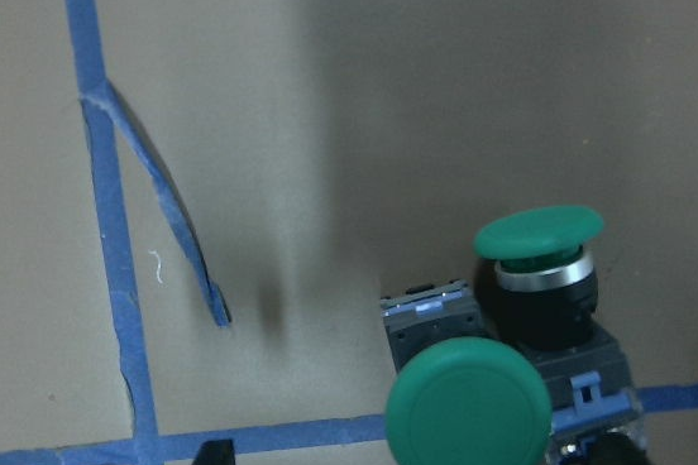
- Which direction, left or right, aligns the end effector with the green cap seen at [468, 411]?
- right
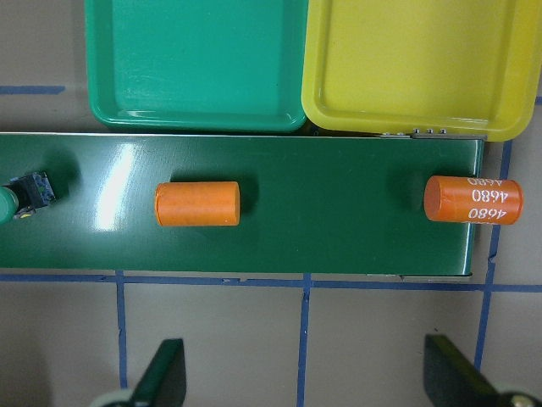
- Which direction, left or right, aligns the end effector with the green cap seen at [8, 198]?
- left
